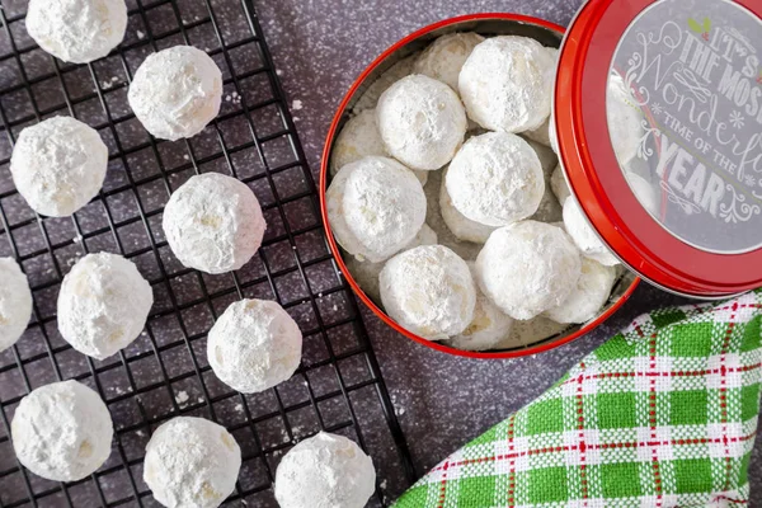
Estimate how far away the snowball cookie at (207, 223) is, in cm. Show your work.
Edge pixels: (161, 223), (266, 223)
Real size ≈ 4.1 cm
Size in pixels = 266 - 161 = 105 px
Focal length ≈ 1210 px
Depth = focal length · real size / size in pixels = 1210 · 4.1 / 105 = 47.2 cm
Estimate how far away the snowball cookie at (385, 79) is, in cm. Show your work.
Edge pixels: (353, 114), (418, 52)
Real size ≈ 3.7 cm
Size in pixels = √((418 - 353)² + (114 - 52)²) = 90 px
Depth = focal length · real size / size in pixels = 1210 · 3.7 / 90 = 49.7 cm
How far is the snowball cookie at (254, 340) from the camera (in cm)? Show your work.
Edge pixels: (206, 346), (302, 346)
Real size ≈ 3.7 cm
Size in pixels = 302 - 206 = 96 px
Depth = focal length · real size / size in pixels = 1210 · 3.7 / 96 = 46.6 cm
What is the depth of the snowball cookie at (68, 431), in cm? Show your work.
Edge pixels: (10, 430), (113, 430)
Real size ≈ 4.0 cm
Size in pixels = 113 - 10 = 103 px
Depth = focal length · real size / size in pixels = 1210 · 4.0 / 103 = 47.0 cm
